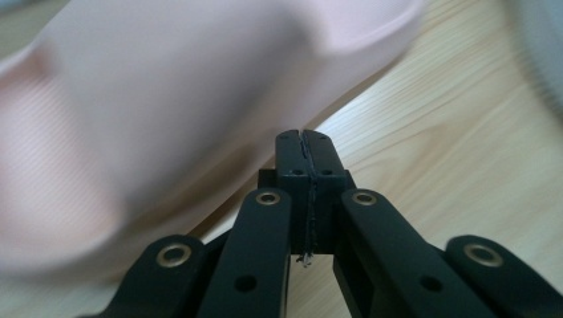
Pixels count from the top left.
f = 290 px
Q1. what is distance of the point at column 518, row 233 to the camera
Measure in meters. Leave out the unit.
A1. 0.148

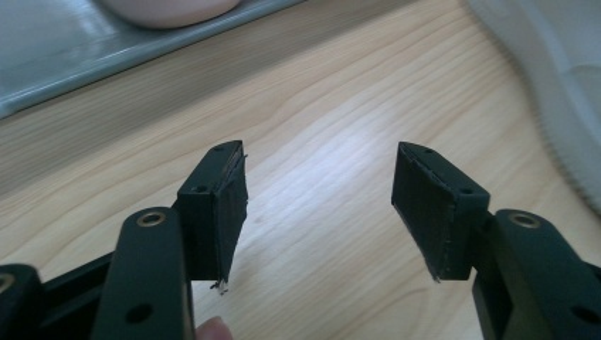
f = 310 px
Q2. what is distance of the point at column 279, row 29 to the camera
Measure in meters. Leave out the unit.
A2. 0.220

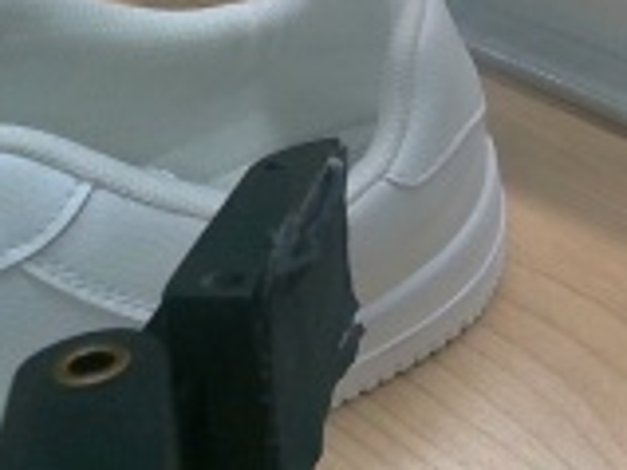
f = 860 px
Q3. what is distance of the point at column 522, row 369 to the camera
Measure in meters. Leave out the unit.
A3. 0.234

